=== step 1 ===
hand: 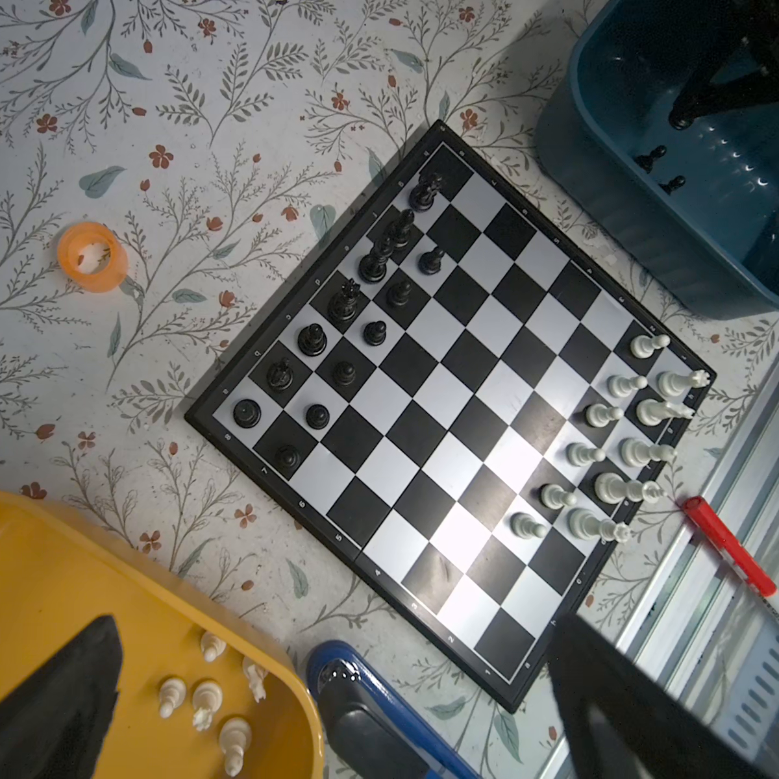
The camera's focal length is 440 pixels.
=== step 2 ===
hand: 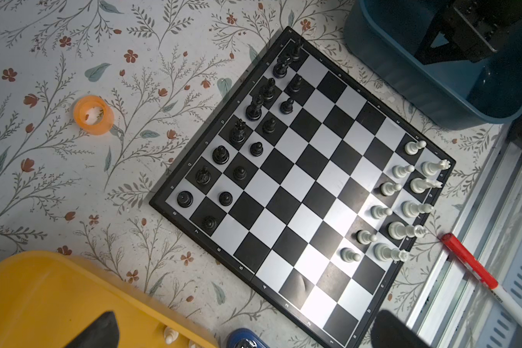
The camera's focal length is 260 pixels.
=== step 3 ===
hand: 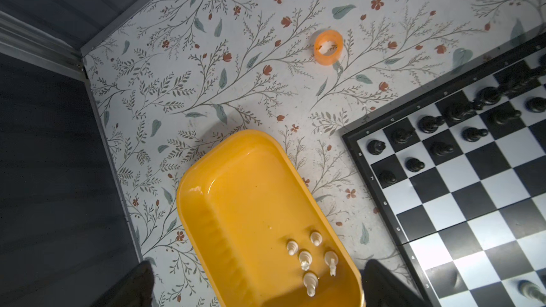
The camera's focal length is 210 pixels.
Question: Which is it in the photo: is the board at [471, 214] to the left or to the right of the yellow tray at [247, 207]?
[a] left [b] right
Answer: [b]

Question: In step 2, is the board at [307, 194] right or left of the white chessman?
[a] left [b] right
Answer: [a]

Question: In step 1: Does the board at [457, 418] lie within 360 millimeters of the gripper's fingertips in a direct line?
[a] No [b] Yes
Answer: [b]

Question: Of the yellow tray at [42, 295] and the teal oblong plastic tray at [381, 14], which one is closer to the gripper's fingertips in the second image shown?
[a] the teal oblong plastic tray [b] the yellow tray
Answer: [b]

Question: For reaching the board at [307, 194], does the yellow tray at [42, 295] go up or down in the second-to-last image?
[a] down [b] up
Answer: [b]

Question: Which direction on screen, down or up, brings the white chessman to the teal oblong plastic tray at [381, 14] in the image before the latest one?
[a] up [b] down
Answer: [a]

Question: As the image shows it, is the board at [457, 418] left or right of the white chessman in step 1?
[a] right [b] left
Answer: [b]

